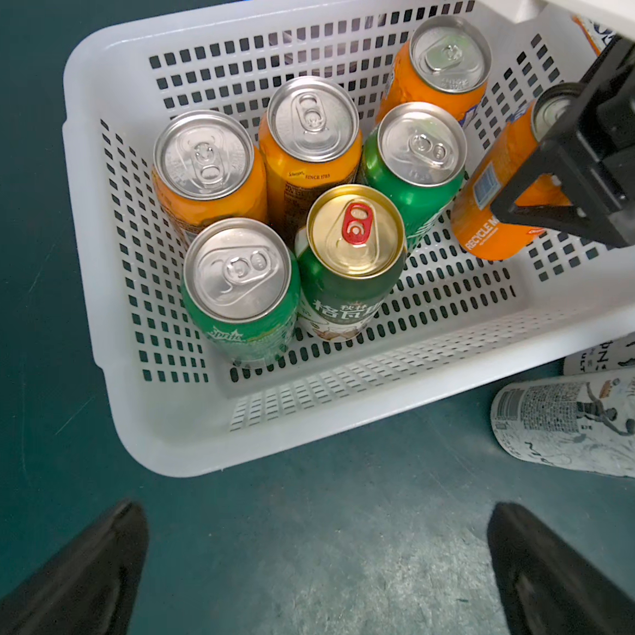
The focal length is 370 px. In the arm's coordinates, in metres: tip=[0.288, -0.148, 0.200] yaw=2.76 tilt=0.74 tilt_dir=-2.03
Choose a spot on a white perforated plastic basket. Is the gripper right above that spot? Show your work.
White perforated plastic basket: pixel (163, 431)
Where the gripper would land: (299, 458)
Error right in the picture ≈ -0.072 m
Error up in the picture ≈ 0.021 m
Picture right, in the arm's axes = (cos(yaw), sin(yaw)) = (cos(2.76), sin(2.76)) = (-0.928, 0.372)
Picture up, in the arm's axes = (-sin(yaw), cos(yaw)) = (-0.372, -0.928)
Move = error right * picture right + error up * picture up = -0.072 * (-0.928, 0.372) + 0.021 * (-0.372, -0.928) = (0.059, -0.046) m
Goal = tip + move = (0.288, -0.148) + (0.059, -0.046) = (0.347, -0.194) m
Distance to move = sqrt(0.059^2 + (-0.046)^2) = 0.075 m
Lined up (within 0.02 m)? 0.075 >= 0.02, so no
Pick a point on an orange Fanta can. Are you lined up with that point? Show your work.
Orange Fanta can: pixel (489, 198)
Where the gripper would land: (299, 458)
Error right in the picture ≈ 0.120 m
Error up in the picture ≈ 0.157 m
Picture right, in the arm's axes = (cos(yaw), sin(yaw)) = (cos(2.76), sin(2.76)) = (-0.928, 0.372)
Picture up, in the arm's axes = (-sin(yaw), cos(yaw)) = (-0.372, -0.928)
Move = error right * picture right + error up * picture up = 0.120 * (-0.928, 0.372) + 0.157 * (-0.372, -0.928) = (-0.170, -0.101) m
Goal = tip + move = (0.288, -0.148) + (-0.170, -0.101) = (0.118, -0.249) m
Distance to move = sqrt((-0.170)^2 + (-0.101)^2) = 0.198 m
Lined up (within 0.02 m)? 0.198 >= 0.02, so no
